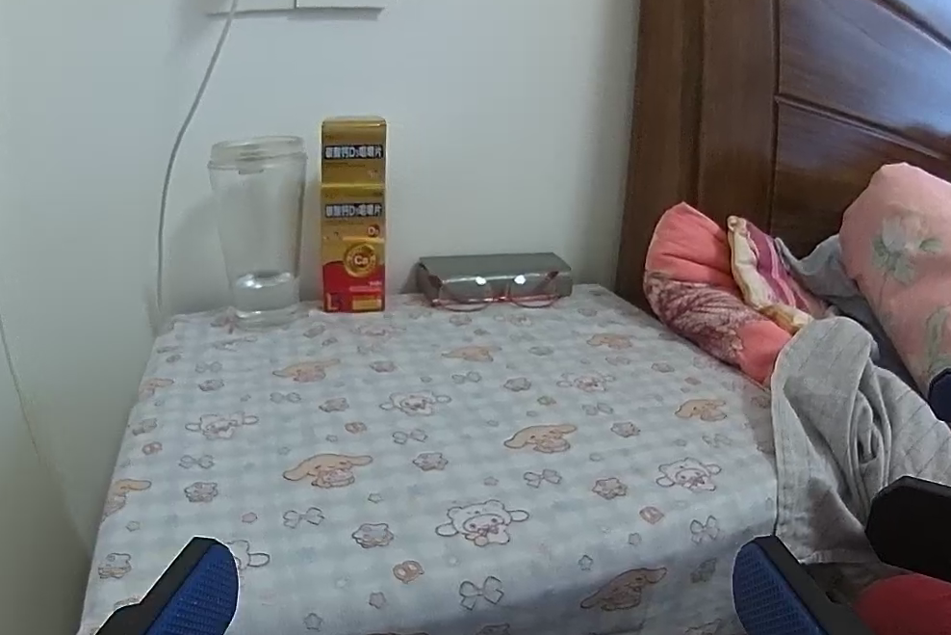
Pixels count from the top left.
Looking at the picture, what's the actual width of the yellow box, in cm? roughly 5.8 cm
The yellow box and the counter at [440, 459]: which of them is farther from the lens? The yellow box, by depth.
